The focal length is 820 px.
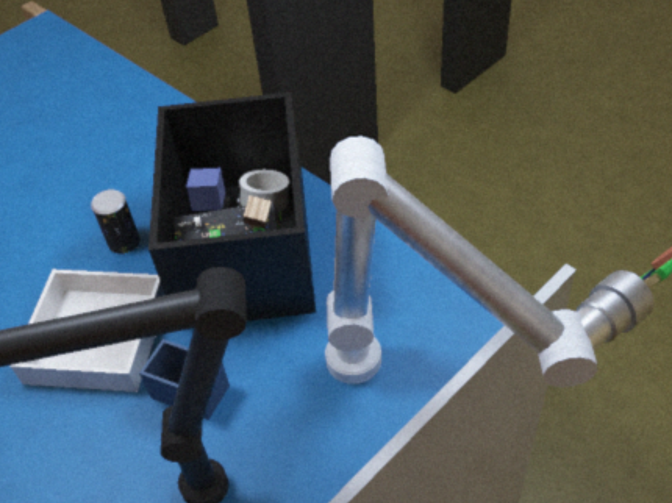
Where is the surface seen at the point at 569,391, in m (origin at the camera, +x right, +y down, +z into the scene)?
(0.693, 0.416, 2.392)

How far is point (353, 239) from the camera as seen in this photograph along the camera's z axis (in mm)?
1177

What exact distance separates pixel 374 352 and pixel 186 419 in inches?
16.42

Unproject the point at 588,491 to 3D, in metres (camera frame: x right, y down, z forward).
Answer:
(0.688, 0.654, 2.177)

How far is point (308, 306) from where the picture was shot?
4.981ft

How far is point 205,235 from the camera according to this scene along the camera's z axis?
1497 millimetres

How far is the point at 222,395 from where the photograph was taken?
55.94 inches

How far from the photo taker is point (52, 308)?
156.3 centimetres

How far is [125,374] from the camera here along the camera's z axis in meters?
1.40

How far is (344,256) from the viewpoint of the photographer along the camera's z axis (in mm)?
1210

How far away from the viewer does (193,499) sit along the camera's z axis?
1.26 meters

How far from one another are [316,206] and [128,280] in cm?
41.4

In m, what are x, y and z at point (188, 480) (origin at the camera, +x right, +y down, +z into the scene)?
(-0.227, 0.352, 1.245)

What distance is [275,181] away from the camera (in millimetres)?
1730
